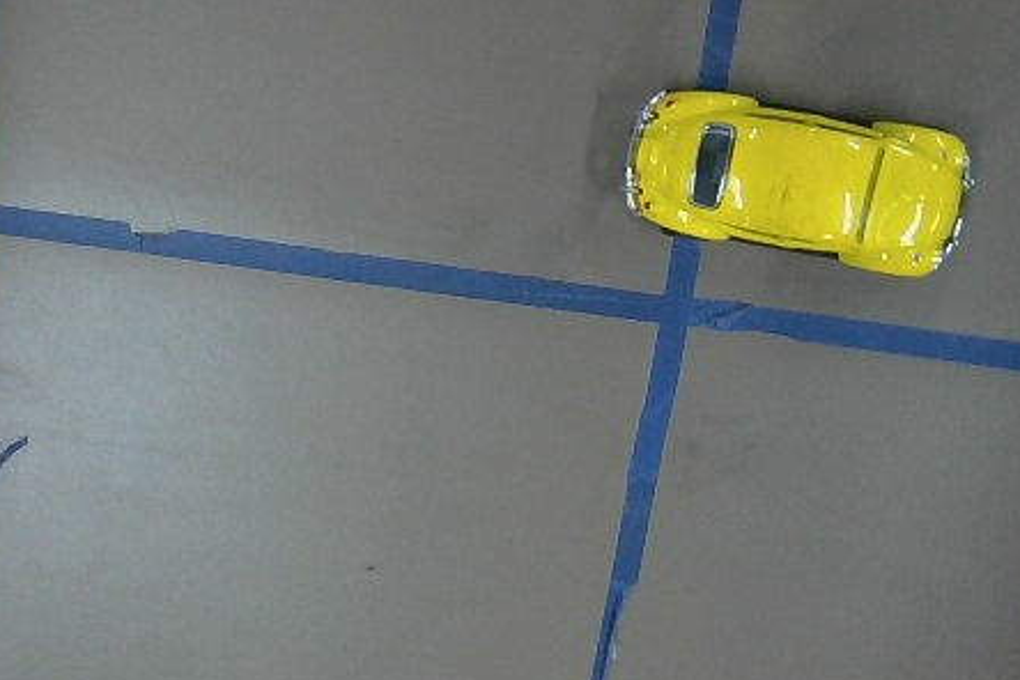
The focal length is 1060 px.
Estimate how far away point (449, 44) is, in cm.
35.6
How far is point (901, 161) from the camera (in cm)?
33.4
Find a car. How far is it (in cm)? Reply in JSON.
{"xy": [724, 166], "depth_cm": 33.4}
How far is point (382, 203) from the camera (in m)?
0.367
